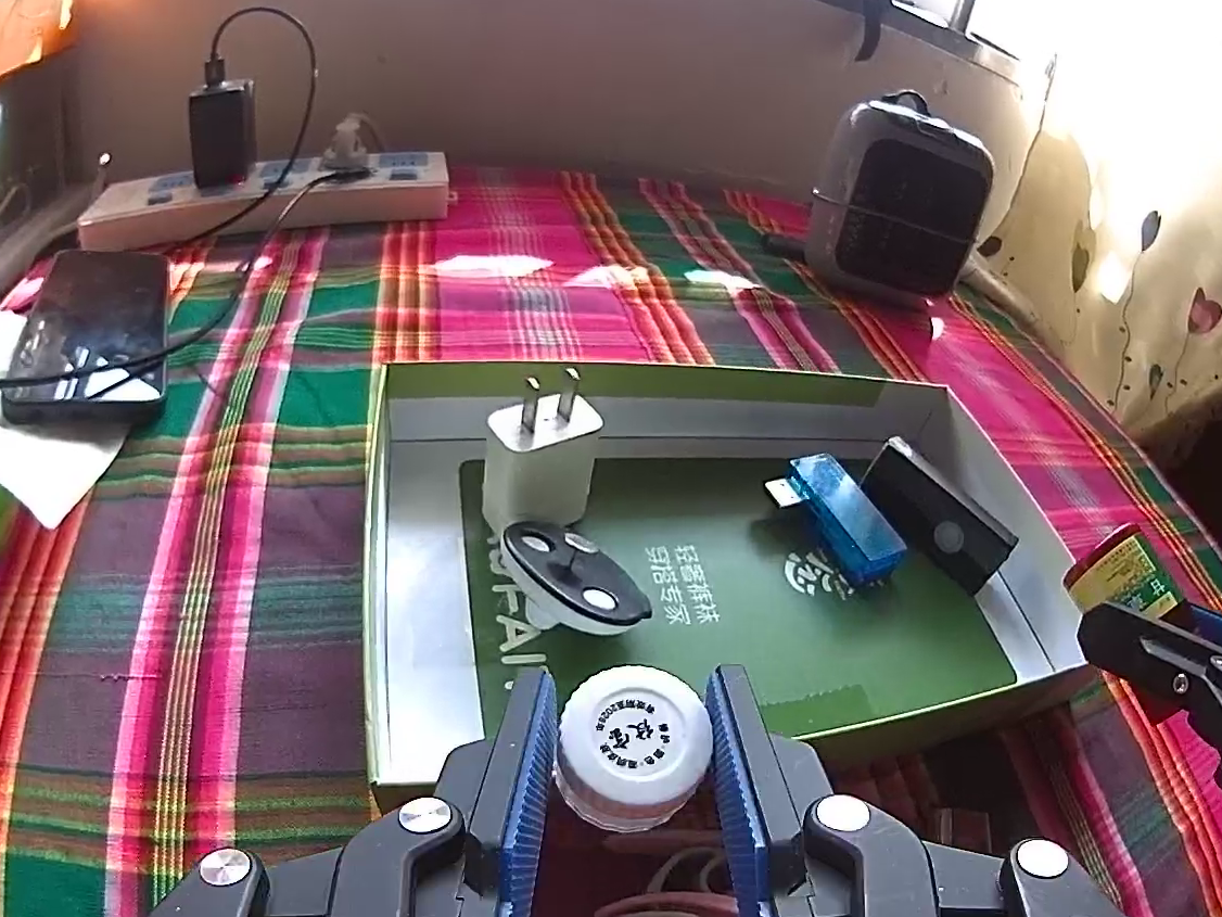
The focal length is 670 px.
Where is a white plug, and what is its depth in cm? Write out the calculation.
Position in the image: (538, 469)
Edge pixels: (486, 447), (595, 455)
Apparent span = √((595 - 486)² + (455 - 447)²) = 109 px
True span ≈ 3.3 cm
Depth = focal length × true span / apparent span = 670 × 3.3 / 109 = 20.3 cm
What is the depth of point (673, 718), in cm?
10.9
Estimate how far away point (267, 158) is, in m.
0.444
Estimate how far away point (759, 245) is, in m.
0.452
